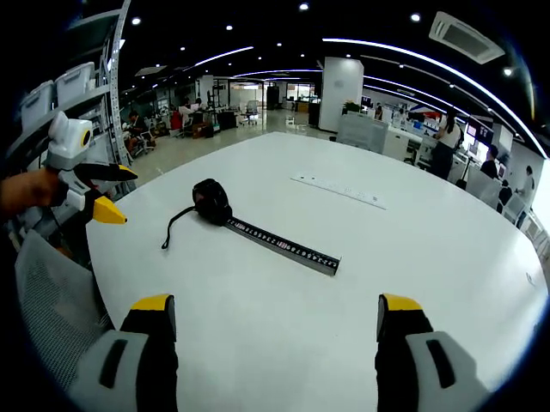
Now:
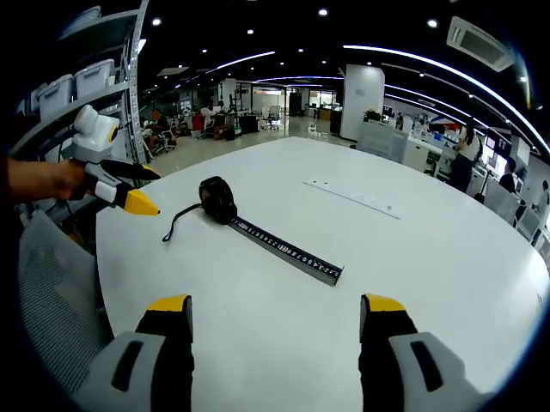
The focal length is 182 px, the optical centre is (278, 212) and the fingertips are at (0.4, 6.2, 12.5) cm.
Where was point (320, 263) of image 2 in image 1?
[318, 256]
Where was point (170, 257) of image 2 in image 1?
[169, 262]
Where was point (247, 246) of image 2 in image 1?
[246, 245]
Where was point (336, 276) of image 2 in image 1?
[335, 267]
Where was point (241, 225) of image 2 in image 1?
[237, 225]
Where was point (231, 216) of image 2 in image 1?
[227, 217]
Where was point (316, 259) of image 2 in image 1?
[315, 253]
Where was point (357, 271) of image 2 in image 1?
[352, 261]
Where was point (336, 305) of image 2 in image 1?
[334, 296]
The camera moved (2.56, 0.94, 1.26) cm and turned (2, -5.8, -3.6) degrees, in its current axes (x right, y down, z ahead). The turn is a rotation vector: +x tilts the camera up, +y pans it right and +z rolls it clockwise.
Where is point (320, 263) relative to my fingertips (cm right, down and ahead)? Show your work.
Match in image 1: (318, 256)
Lens distortion: small
With the camera's turn undone = (318, 256) rotated by (-2, 5.8, 3.6) degrees = (335, 267)
Parallax in x = 335 - 320 = 15 px
Pixels from centre = 335 - 278 = 57 px
Depth = (focal length * move right - pixels from centre * move ahead) / parallax = (182 * 2.56 - 57 * 1.26) / 15 = (465.92 - 71.82) / 15 = 394.1 / 15 = 26.3 cm
Right of the camera ≈ 6.2 cm
Down from the camera ≈ 7.6 cm
Offset = (right, down, depth) - fingertips = (6.2, 7.6, 26.3) - (0.4, 6.2, 12.5) = (5.8, 1.4, 13.8) cm
Between the fingers? no
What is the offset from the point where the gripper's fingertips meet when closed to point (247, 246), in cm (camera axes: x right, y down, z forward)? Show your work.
Match in image 1: (246, 245)
Lens distortion: small
With the camera's turn undone = (246, 245) rotated by (-2, 5.8, 3.6) degrees = (262, 250)
Parallax in x = 262 - 247 = 15 px
Pixels from centre = 262 - 278 = -16 px
Depth = (focal length * move right - pixels from centre * move ahead) / parallax = (182 * 2.56 - (-16) * 1.26) / 15 = (465.92 - (-20.16)) / 15 = 486.08 / 15 = 32.4 cm
Right of the camera ≈ -5.6 cm
Down from the camera ≈ 6.2 cm
Offset = (right, down, depth) - fingertips = (-5.6, 6.2, 32.4) - (0.4, 6.2, 12.5) = (-6.0, 0.0, 19.9) cm
Between the fingers? no
